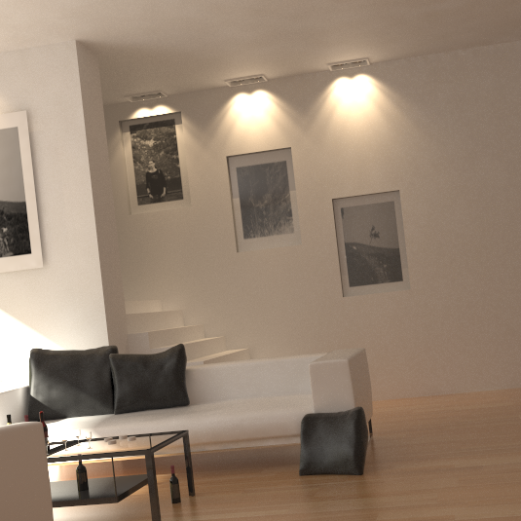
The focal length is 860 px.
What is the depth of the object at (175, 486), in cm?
545.1
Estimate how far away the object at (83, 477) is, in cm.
533.1
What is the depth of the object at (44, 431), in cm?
541.0
